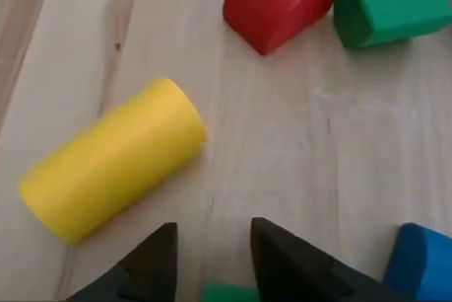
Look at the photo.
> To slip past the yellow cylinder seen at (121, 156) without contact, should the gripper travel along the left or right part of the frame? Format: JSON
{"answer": "right"}
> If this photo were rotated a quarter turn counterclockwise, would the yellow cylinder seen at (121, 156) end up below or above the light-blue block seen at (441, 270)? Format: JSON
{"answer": "below"}
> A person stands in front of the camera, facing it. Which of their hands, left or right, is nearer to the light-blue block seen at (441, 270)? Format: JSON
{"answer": "left"}
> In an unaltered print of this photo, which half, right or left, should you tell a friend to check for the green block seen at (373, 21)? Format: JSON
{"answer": "right"}
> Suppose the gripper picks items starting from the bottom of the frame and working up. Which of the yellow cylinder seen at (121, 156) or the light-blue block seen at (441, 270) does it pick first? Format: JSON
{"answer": "the light-blue block"}
